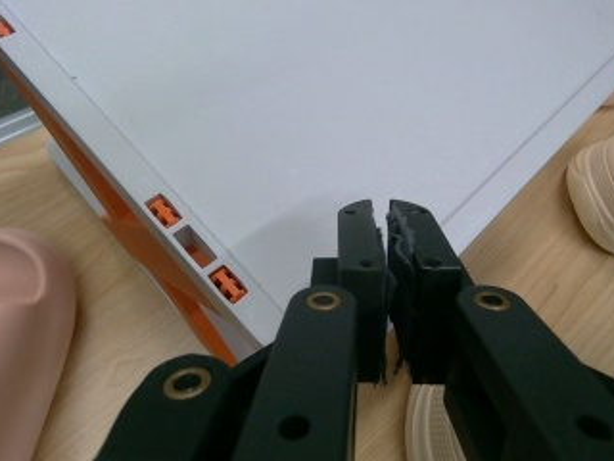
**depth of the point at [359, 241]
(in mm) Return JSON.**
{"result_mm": 85}

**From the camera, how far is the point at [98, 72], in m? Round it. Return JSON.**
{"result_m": 0.13}

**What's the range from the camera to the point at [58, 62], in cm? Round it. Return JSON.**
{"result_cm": 13}

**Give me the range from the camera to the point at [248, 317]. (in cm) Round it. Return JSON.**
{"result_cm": 10}

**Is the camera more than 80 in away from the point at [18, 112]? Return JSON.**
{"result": false}

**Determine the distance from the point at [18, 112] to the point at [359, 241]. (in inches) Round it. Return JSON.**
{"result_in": 51}

